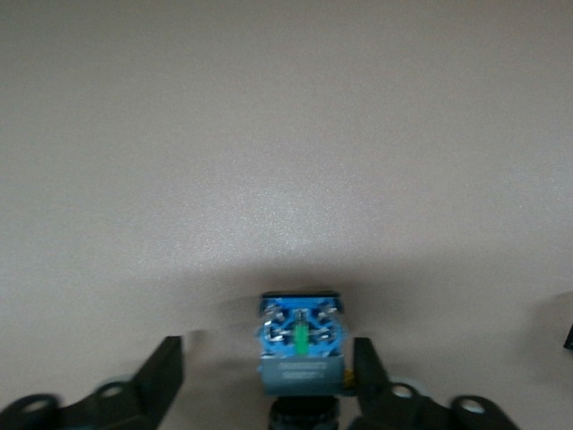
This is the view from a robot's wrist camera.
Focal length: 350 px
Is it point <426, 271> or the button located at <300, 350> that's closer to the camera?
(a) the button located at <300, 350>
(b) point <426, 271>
(a) the button located at <300, 350>

